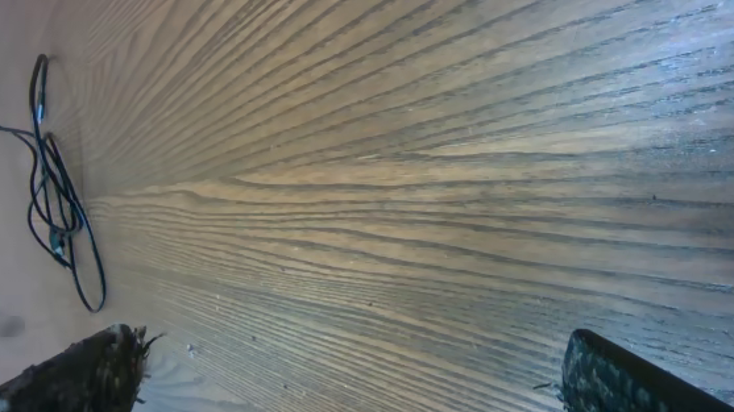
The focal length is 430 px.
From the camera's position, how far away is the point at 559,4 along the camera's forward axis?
4.82 inches

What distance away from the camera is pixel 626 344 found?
0.13 m

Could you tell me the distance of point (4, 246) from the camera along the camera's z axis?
760 mm

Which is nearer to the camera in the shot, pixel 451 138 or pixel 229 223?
pixel 451 138

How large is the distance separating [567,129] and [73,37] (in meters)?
0.49

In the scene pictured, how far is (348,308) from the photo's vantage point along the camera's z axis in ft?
0.70

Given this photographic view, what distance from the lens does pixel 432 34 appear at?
152 mm

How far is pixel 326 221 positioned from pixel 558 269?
0.361 ft

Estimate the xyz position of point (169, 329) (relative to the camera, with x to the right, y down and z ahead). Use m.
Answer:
(-0.182, 0.114, 0.390)

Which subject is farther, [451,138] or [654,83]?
[451,138]

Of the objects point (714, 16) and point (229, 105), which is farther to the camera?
point (229, 105)

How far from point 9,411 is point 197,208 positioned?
0.26 meters

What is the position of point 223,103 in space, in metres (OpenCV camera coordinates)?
(-0.087, -0.062, 0.253)

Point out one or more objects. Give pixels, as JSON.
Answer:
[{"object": "cables", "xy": [58, 208]}]

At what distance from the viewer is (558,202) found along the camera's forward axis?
13.5cm

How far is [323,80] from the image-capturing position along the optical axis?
19.3 centimetres

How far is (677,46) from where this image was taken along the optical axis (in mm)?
107

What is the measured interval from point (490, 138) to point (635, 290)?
2.46 inches
